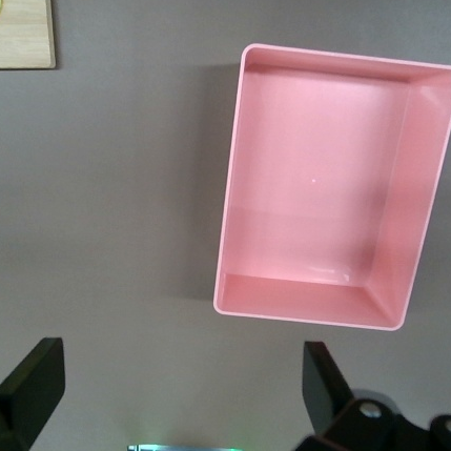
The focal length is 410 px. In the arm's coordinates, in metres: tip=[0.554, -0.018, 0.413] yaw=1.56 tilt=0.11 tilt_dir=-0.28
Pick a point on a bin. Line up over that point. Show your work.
Bin: at (423, 199)
Spot straight below the gripper: (211, 177)
Error right in the image ≈ 0.255 m
Error up in the image ≈ -0.014 m
Image right, in the arm's axes = (cos(yaw), sin(yaw)) = (cos(1.56), sin(1.56)) = (0.011, 1.000)
Image up, in the arm's axes = (-sin(yaw), cos(yaw)) = (-1.000, 0.011)
Move = error right × image right + error up × image up = 0.255 × (0.011, 1.000) + (-0.014) × (-1.000, 0.011) = (0.017, 0.255) m
New position = tip + move = (0.554, -0.018) + (0.017, 0.255) = (0.571, 0.237) m
Distance to move = √(0.017² + 0.255²) = 0.256 m
Lined up already (within 0.02 m)? 0.256 ≥ 0.02, so no
